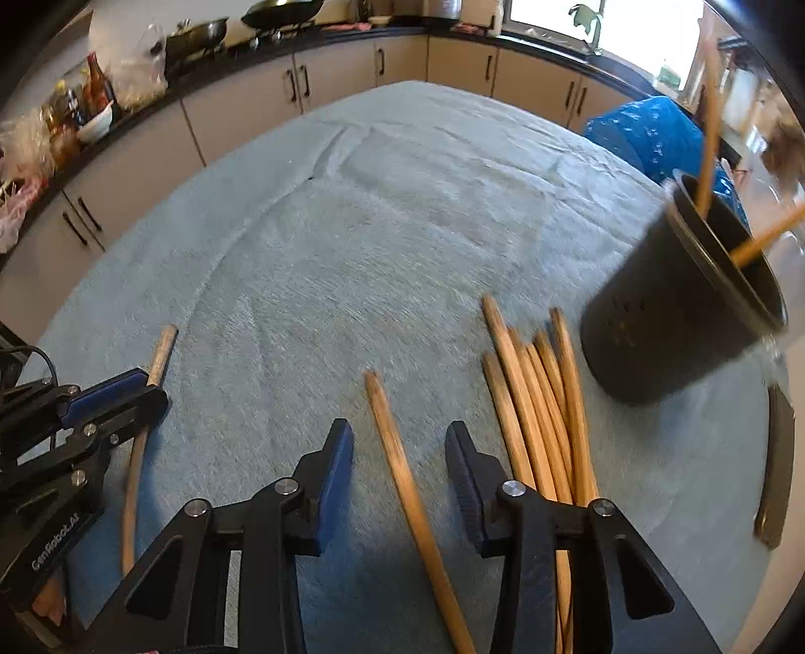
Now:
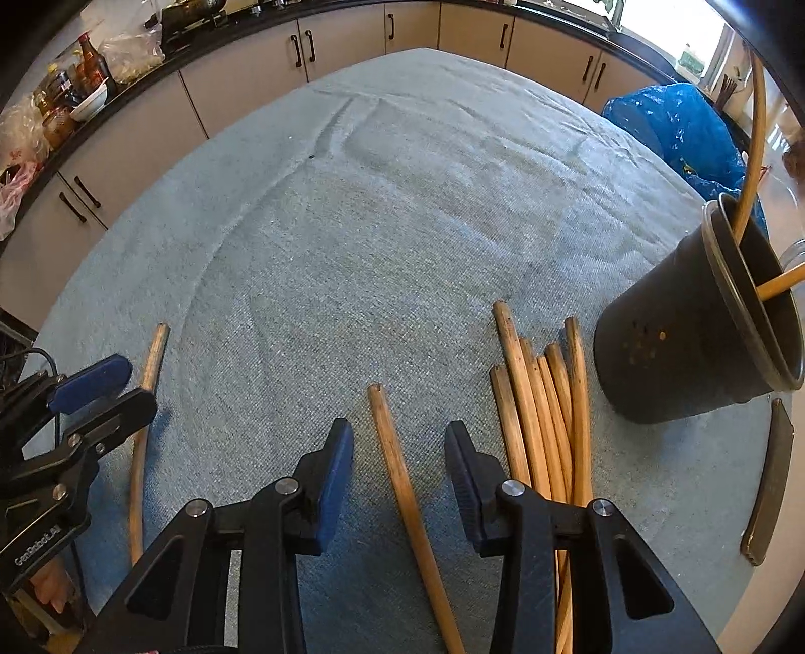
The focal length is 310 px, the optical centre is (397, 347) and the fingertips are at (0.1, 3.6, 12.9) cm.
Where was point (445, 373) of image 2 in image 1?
[438, 360]
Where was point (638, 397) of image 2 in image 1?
[627, 381]
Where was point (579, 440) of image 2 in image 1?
[574, 422]
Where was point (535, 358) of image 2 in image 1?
[524, 345]
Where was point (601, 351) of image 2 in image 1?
[588, 337]
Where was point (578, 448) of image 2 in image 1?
[574, 429]
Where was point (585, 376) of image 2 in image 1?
[574, 361]
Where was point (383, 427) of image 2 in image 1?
[379, 412]
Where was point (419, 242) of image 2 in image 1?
[409, 248]
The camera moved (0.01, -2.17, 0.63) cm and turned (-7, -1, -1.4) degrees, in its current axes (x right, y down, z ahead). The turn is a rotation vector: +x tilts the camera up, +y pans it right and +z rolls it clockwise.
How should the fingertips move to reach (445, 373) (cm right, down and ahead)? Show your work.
Same point in image 1: (438, 360)
Lens distortion: small
With the camera's turn undone = (438, 360) rotated by (7, 1, 1.4) degrees = (444, 323)
Parallax in y = 323 - 373 = -50 px
Pixels from centre = 323 - 347 = -24 px
Depth = (focal length * move down - pixels from centre * move ahead) / parallax = (310 * (-2.17) - (-24) * 0.63) / (-50) = (-672.7 - (-15.12)) / (-50) = -657.58 / (-50) = 13.2 cm
Right of the camera = (x - centre x) * depth / focal length = (445 - 397) * 13.2 / 310 = 2.0 cm
Down from the camera = (y - centre y) * depth / focal length = (373 - 347) * 13.2 / 310 = 1.1 cm
From the fingertips = (right, down, depth) - fingertips = (2.0, 1.1, 13.2) - (0.1, 3.6, 12.9) = (1.9, -2.5, 0.3) cm
If I closed now, would that point be between the fingertips? no
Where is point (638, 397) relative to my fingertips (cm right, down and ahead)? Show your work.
Same point in image 1: (627, 381)
Lens distortion: too large to triangulate
Estimated depth ~ 11.0 cm
Right of the camera ~ 11.2 cm
Down from the camera ~ 2.3 cm
From the fingertips = (right, down, depth) - fingertips = (11.2, 2.3, 11.0) - (0.1, 3.6, 12.9) = (11.1, -1.3, -1.9) cm
If I closed now, would that point be between the fingertips? no
